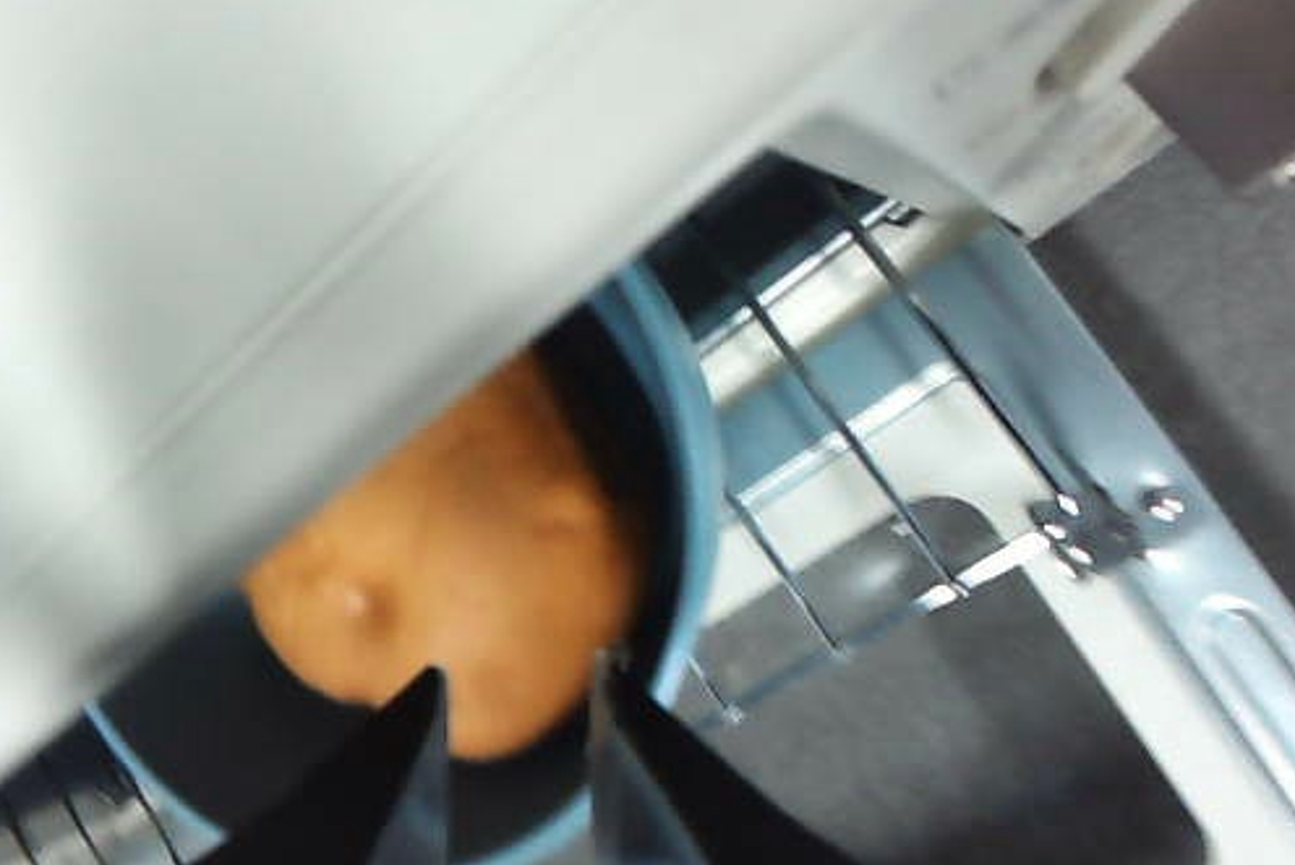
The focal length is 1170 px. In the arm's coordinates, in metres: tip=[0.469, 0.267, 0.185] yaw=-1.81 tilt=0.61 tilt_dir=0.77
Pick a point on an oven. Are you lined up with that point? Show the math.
Oven: at (69, 184)
Spot straight below the gripper: (651, 643)
Gap right in the image ≈ -0.014 m
Gap up in the image ≈ 0.050 m
Image right, in the arm's axes = (cos(yaw), sin(yaw)) = (cos(-1.81), sin(-1.81)) = (-0.237, -0.972)
Image up, in the arm's axes = (-sin(yaw), cos(yaw)) = (0.972, -0.237)
Move = gap right × image right + gap up × image up = -0.014 × (-0.237, -0.972) + 0.050 × (0.972, -0.237) = (0.052, 0.002) m
Goal = tip + move = (0.469, 0.267) + (0.052, 0.002) = (0.521, 0.269) m
Distance to move = √(0.052² + 0.002²) = 0.052 m
Lined up (within 0.02 m)? 0.052 ≥ 0.02, so no
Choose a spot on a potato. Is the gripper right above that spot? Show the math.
Potato: at (460, 560)
Spot straight below the gripper: (651, 643)
Gap right in the image ≈ -0.026 m
Gap up in the image ≈ 0.010 m
Image right, in the arm's axes = (cos(yaw), sin(yaw)) = (cos(-1.81), sin(-1.81)) = (-0.237, -0.972)
Image up, in the arm's axes = (-sin(yaw), cos(yaw)) = (0.972, -0.237)
Move = gap right × image right + gap up × image up = -0.026 × (-0.237, -0.972) + 0.010 × (0.972, -0.237) = (0.016, 0.023) m
Goal = tip + move = (0.469, 0.267) + (0.016, 0.023) = (0.485, 0.290) m
Distance to move = √(0.016² + 0.023²) = 0.028 m
Lined up (within 0.02 m)? 0.028 ≥ 0.02, so no
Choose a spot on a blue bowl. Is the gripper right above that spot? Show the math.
Blue bowl: at (690, 471)
Spot straight below the gripper: (651, 643)
Gap right in the image ≈ 0.005 m
Gap up in the image ≈ 0.024 m
Image right, in the arm's axes = (cos(yaw), sin(yaw)) = (cos(-1.81), sin(-1.81)) = (-0.237, -0.972)
Image up, in the arm's axes = (-sin(yaw), cos(yaw)) = (0.972, -0.237)
Move = gap right × image right + gap up × image up = 0.005 × (-0.237, -0.972) + 0.024 × (0.972, -0.237) = (0.022, -0.011) m
Goal = tip + move = (0.469, 0.267) + (0.022, -0.011) = (0.491, 0.256) m
Distance to move = √(0.022² + (-0.011)²) = 0.025 m
Lined up (within 0.02 m)? 0.025 ≥ 0.02, so no
